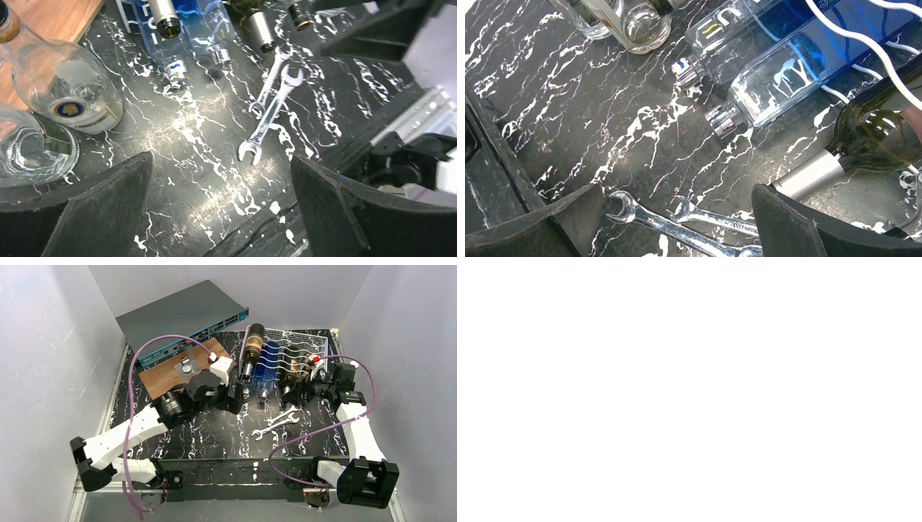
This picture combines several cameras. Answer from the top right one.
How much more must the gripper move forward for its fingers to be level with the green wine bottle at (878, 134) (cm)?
7.4 centimeters
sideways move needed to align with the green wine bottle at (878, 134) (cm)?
right: 17.0 centimeters
